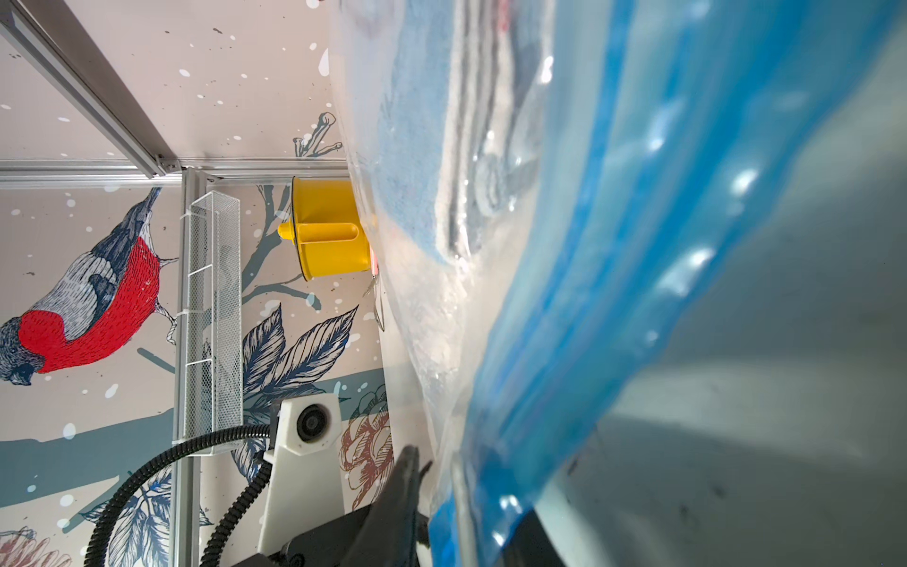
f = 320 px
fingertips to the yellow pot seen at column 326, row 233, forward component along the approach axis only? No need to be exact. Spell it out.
four hundred millimetres
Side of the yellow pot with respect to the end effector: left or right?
left
